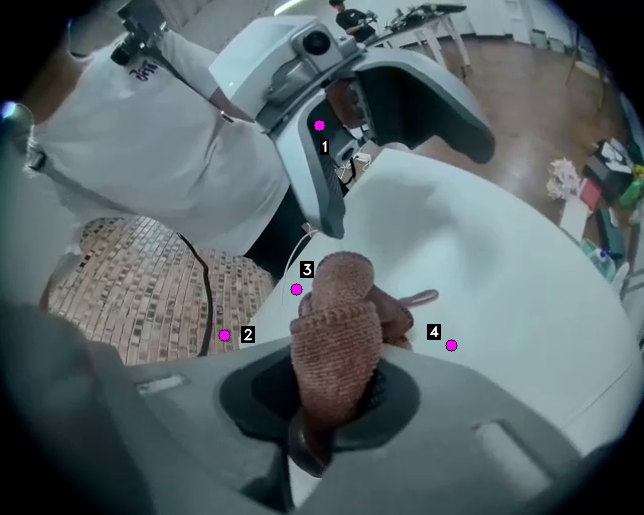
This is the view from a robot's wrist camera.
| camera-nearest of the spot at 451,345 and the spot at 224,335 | the spot at 451,345 |
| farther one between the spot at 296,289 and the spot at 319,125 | the spot at 296,289 |
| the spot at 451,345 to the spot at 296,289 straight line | 25.9 cm |
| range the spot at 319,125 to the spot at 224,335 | 126.3 cm |
